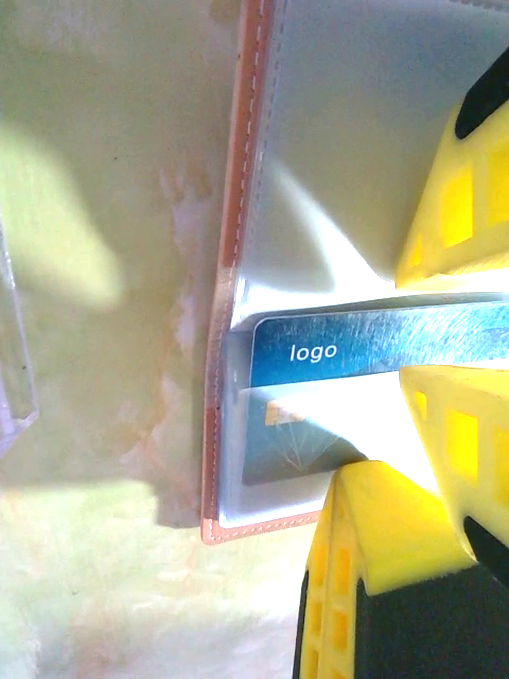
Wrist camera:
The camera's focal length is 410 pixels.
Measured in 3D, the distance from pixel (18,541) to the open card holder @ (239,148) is 12.2 cm.
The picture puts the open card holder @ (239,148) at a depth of 7.7 cm.
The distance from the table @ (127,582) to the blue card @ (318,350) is 11.3 cm.
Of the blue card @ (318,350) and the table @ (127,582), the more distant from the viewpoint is the table.
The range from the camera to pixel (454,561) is 9.0 cm.
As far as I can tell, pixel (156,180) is 7.7 cm from the camera.
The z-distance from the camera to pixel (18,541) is 11.7 cm.
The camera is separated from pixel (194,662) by 19.6 cm.
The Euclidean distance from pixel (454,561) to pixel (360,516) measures 2.2 cm.
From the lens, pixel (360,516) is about 10.1 cm away.
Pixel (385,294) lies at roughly 9.9 cm from the camera.
